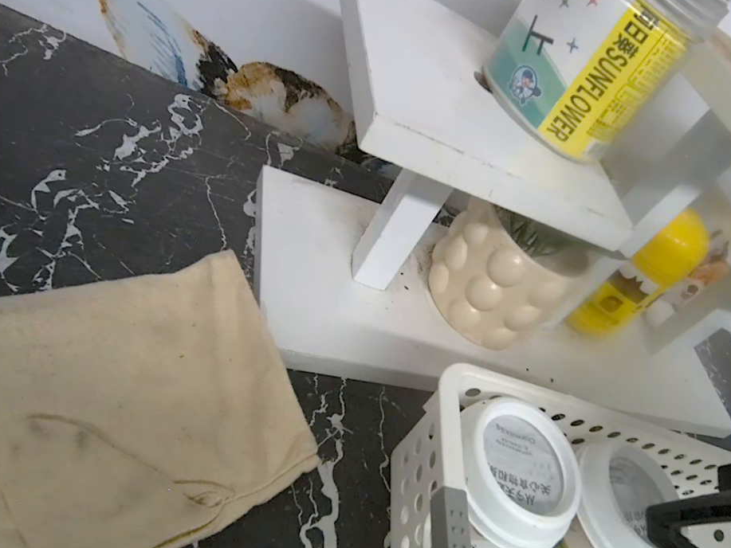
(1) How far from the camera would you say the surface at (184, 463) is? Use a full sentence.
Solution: From the lens, the surface at (184, 463) is about 24.5 centimeters away.
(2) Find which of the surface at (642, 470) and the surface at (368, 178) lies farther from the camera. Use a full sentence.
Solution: In this photo, of the surface at (642, 470) and the surface at (368, 178), the more distant one is the surface at (368, 178).
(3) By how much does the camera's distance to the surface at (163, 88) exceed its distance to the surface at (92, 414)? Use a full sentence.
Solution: Along the optical axis, the surface at (163, 88) is offset behind the surface at (92, 414) by 18.6 centimeters.
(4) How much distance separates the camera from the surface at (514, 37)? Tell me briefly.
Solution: The surface at (514, 37) is at a depth of 26.9 centimeters.
